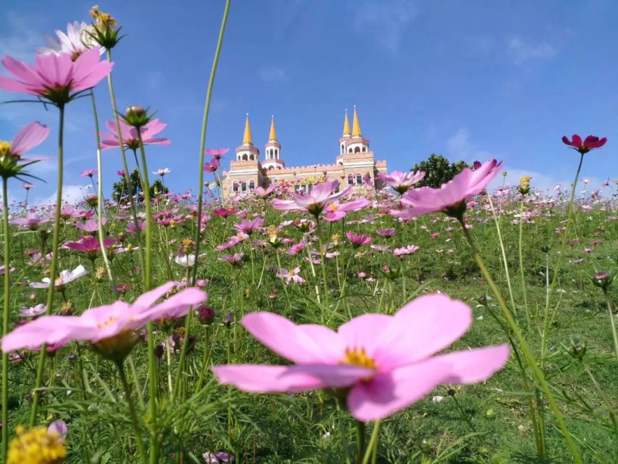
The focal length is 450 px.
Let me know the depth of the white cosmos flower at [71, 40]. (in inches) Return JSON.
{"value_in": 24.1}

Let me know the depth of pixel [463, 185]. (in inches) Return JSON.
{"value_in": 17.0}

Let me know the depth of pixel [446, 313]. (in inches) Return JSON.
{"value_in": 10.8}

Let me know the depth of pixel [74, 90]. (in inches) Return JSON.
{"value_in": 17.6}

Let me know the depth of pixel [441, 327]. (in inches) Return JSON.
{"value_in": 10.7}

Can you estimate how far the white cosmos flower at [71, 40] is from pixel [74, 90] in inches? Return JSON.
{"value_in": 8.7}

